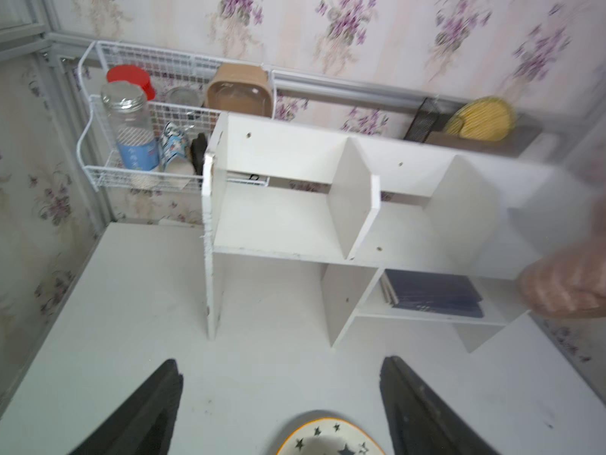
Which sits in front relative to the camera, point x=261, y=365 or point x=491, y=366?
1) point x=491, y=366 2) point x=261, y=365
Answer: 2) point x=261, y=365
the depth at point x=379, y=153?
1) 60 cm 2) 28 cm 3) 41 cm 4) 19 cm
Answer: 3) 41 cm
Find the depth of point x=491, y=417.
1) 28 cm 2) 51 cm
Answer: 2) 51 cm
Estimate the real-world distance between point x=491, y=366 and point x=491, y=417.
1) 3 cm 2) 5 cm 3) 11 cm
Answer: 3) 11 cm
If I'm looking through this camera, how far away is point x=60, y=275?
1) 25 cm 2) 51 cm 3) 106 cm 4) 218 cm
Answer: 2) 51 cm
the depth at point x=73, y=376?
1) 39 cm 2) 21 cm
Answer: 1) 39 cm
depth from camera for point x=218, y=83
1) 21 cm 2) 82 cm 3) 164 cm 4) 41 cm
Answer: 4) 41 cm
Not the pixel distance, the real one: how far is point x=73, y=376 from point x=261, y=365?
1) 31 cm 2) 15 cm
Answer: 1) 31 cm
